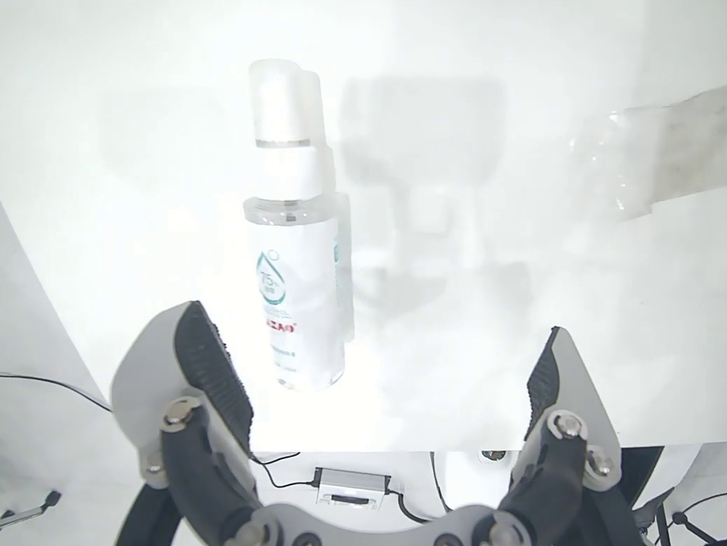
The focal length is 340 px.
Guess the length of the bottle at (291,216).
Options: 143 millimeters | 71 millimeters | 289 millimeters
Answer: 143 millimeters
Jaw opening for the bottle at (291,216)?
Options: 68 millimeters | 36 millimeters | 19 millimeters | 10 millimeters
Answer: 36 millimeters
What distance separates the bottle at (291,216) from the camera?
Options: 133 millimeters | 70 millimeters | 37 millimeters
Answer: 133 millimeters
